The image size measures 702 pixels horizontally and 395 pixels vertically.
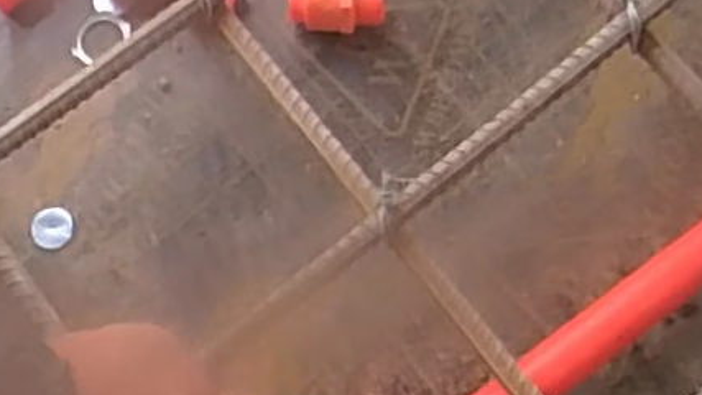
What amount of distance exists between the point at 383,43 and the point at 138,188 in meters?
0.153

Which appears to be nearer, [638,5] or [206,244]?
[638,5]

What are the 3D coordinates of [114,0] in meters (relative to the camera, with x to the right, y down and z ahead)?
(-0.131, -0.109, 0.580)

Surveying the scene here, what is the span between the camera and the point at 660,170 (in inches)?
21.20

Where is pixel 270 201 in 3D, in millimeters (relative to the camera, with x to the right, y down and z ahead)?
(-42, 2, 551)

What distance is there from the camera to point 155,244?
1.805 feet

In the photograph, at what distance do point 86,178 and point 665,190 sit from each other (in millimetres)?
303

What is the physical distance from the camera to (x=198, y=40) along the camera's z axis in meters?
0.572

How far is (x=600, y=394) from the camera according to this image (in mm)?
509

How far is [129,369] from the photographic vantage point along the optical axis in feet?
1.286

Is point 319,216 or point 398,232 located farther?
point 319,216

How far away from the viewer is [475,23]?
570mm

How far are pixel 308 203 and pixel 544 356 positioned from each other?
0.150m

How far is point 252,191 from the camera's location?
1.814 ft

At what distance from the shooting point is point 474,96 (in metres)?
0.556

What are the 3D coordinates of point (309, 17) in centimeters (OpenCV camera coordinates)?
(-2.2, -9.6, 55.6)

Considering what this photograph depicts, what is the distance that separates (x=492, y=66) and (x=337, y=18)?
8.7cm

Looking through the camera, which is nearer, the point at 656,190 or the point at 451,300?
the point at 451,300

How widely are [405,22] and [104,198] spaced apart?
0.616ft

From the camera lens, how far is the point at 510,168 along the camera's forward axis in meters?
0.547

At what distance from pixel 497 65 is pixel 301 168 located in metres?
0.119
